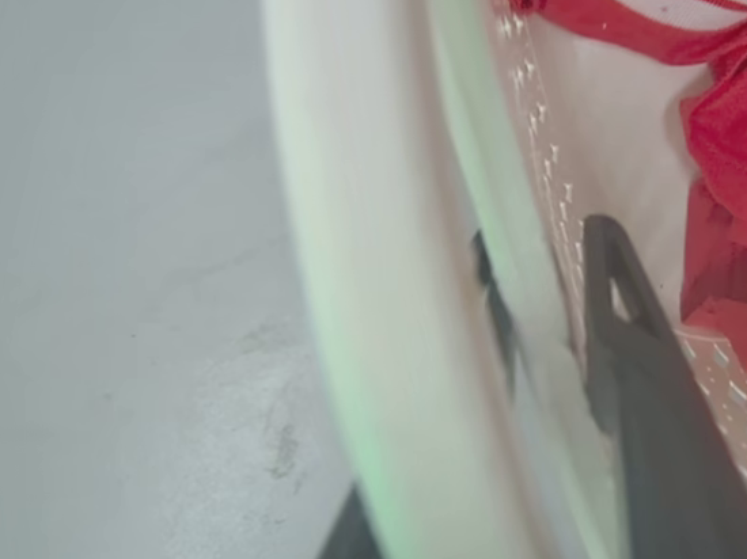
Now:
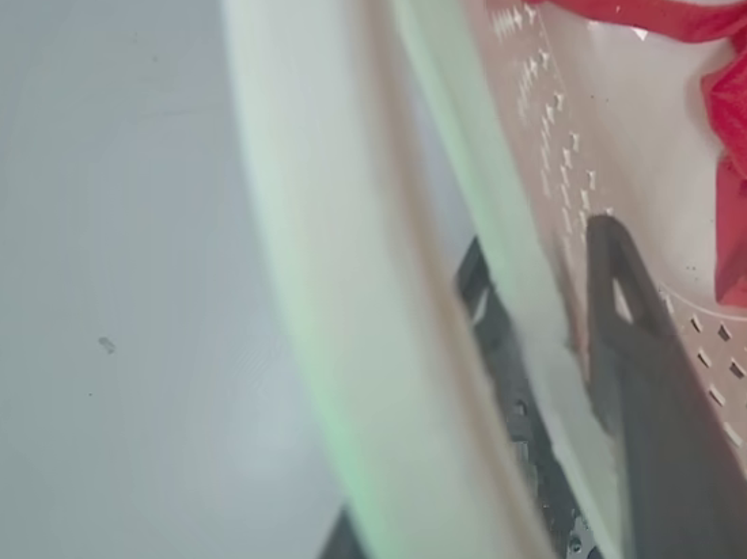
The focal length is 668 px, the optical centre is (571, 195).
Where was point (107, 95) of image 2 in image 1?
out of view
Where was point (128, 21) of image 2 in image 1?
out of view
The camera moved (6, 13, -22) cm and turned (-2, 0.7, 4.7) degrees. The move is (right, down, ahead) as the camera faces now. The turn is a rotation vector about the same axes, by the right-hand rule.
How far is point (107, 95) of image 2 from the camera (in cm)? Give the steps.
Match in image 1: out of view, so can't triangulate
Depth by eye ~ 44.9 cm
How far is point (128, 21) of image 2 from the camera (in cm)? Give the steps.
Match in image 1: out of view, so can't triangulate
Depth by eye ~ 44.1 cm
